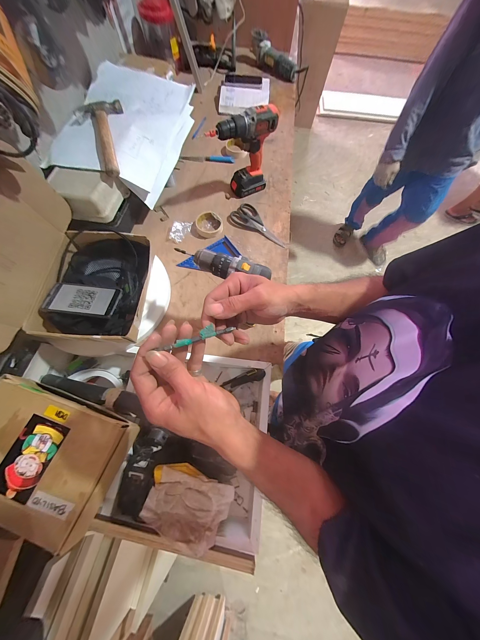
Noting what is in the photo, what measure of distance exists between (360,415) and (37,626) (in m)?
0.57

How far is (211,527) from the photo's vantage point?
437 millimetres

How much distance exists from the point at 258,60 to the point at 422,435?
1568 millimetres

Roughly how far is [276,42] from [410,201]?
4.717ft

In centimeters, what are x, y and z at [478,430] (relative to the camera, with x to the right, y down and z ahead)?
(15.3, 7.1, 13.4)

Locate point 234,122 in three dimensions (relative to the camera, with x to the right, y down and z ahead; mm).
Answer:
(-15, -512, 542)

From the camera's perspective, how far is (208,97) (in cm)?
90.4

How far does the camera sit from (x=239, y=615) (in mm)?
957

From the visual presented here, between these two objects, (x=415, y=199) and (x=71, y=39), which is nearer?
(x=71, y=39)

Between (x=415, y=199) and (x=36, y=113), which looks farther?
(x=415, y=199)

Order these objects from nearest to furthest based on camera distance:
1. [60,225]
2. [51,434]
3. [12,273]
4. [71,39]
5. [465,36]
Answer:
[51,434] < [12,273] < [60,225] < [71,39] < [465,36]

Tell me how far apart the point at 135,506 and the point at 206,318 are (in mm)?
513

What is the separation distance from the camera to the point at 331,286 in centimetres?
34.2

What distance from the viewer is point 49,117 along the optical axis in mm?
572

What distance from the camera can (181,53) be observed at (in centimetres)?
90.5

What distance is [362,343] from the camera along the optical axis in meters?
0.29

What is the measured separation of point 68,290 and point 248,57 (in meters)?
1.39

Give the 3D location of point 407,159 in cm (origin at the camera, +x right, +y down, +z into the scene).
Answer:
(76.5, -73.7, 95.7)

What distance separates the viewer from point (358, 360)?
0.931 feet

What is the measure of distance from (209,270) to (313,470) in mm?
374

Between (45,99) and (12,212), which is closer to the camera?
(12,212)

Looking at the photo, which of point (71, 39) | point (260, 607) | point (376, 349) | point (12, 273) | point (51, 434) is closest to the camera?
point (376, 349)

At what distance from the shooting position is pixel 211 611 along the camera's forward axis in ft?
3.02
